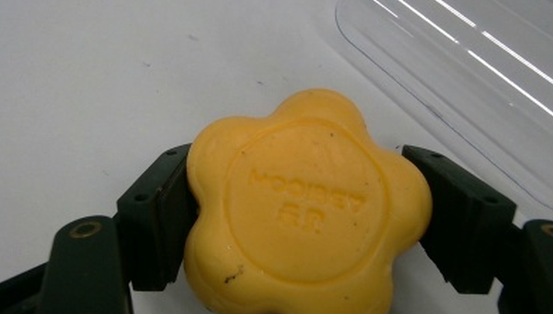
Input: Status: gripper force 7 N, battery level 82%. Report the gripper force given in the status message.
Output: The gripper force is 7 N.
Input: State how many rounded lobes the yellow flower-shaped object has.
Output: Five lobes.
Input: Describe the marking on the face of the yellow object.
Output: It has faint raised or pressed lettering inside a circular outline.
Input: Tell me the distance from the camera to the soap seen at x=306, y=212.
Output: About 7.0 centimeters.
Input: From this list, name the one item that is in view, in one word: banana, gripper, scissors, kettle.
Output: Gripper
